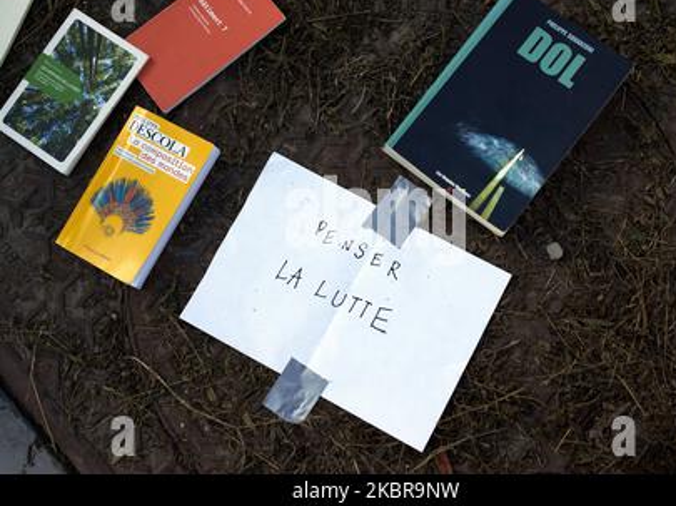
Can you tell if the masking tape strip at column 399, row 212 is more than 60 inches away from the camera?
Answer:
Nope
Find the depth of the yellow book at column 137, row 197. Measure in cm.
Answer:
111.5 centimeters
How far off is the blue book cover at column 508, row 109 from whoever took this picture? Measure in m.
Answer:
1.106 meters
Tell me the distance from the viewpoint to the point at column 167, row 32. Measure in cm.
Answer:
114.1 centimeters
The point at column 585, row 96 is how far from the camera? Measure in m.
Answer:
1.100 meters
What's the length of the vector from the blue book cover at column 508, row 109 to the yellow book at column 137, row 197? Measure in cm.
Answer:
41.9 centimeters
